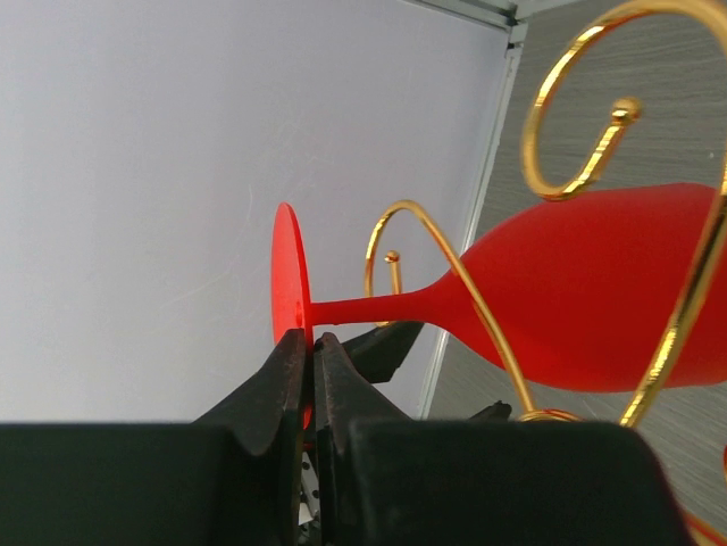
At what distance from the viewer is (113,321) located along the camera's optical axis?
0.614 m

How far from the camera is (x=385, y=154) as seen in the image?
698 mm

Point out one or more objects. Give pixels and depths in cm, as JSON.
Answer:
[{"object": "red bowl", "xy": [626, 290], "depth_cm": 17.0}]

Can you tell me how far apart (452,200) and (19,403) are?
2.178 ft

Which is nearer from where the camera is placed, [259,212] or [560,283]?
[560,283]

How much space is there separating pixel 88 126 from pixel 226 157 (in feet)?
0.534

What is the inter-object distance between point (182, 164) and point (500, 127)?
16.35 inches

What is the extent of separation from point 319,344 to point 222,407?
4.6 cm

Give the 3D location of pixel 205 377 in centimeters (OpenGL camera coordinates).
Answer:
(-22.8, -15.0, -68.7)

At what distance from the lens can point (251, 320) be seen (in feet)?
2.267

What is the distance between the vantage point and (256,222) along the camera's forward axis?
65.2cm

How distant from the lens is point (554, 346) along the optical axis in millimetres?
174

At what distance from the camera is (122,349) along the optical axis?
24.77 inches

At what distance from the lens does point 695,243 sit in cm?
17.4

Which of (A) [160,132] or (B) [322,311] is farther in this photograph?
(A) [160,132]

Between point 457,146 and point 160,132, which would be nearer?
point 160,132

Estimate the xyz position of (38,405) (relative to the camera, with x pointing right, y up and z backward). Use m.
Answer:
(-0.429, -0.175, -0.605)

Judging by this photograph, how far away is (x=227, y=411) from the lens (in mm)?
81
